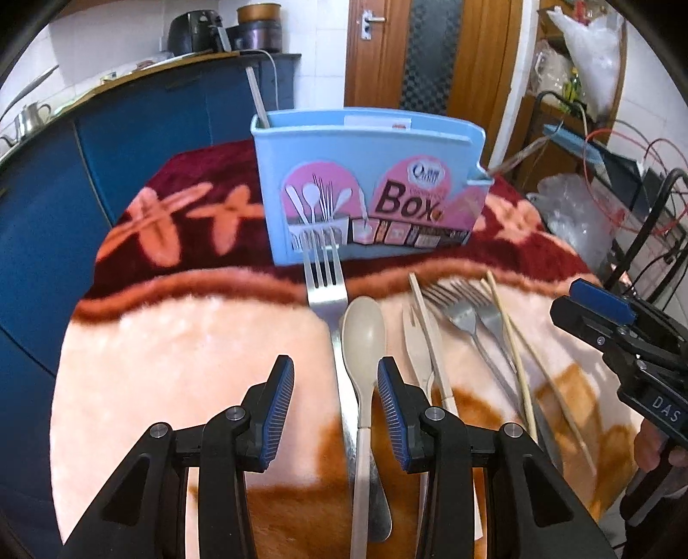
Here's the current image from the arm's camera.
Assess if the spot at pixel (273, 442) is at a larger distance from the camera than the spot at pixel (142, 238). no
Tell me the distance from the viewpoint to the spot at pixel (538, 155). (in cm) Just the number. 55.6
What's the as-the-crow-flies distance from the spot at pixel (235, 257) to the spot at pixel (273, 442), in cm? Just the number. 16.3
